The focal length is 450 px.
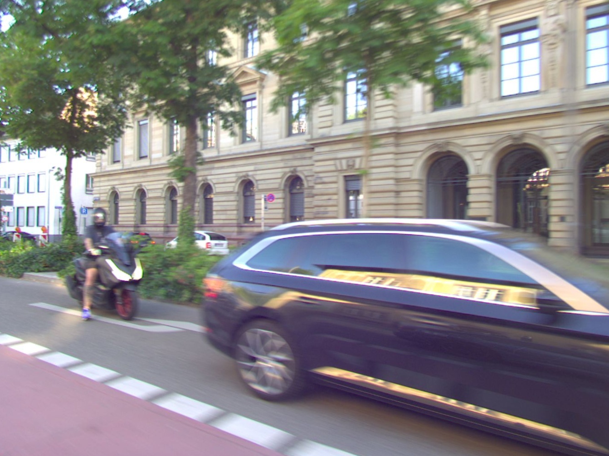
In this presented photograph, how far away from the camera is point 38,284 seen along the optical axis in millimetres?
11033

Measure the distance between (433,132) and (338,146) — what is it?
442 cm

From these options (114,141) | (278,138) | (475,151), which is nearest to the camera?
(114,141)

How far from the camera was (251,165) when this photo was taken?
2560cm

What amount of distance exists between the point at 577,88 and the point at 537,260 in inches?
174

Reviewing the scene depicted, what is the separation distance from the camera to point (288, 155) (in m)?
24.1

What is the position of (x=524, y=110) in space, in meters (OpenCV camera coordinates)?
(7.94, -4.15, 16.50)

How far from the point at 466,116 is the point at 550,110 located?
3.04 m

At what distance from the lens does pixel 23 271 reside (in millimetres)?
12305

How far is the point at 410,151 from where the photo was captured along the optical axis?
1937 centimetres

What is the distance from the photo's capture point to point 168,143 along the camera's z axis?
30.5 m

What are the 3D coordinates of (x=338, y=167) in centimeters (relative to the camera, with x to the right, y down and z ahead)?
(157, -275, 2111)

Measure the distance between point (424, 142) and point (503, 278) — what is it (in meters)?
16.0

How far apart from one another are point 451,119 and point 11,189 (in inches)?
1630

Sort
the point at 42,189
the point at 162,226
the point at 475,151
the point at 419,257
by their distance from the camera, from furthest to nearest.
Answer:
the point at 42,189
the point at 162,226
the point at 475,151
the point at 419,257

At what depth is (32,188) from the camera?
46178mm

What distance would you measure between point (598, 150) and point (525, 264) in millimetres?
19083

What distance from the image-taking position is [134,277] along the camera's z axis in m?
7.06

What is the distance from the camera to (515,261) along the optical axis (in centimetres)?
292

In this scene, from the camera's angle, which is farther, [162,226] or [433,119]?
[162,226]

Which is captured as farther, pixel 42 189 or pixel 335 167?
pixel 42 189

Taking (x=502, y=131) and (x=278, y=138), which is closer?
(x=502, y=131)

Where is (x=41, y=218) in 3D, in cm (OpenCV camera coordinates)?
(-2700, -91, 4542)
